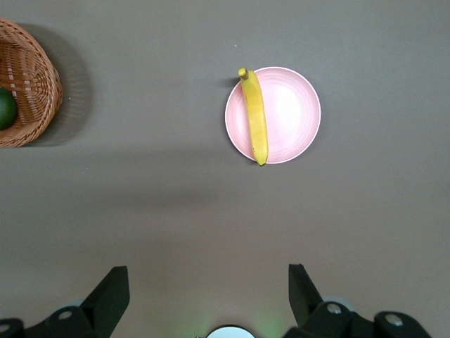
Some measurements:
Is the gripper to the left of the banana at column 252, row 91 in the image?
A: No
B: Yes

B

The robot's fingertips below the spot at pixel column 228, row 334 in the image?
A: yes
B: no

B

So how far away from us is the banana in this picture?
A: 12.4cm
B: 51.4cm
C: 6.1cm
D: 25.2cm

B

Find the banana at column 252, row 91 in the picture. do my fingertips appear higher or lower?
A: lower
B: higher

A

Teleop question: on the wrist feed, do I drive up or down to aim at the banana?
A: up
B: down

A

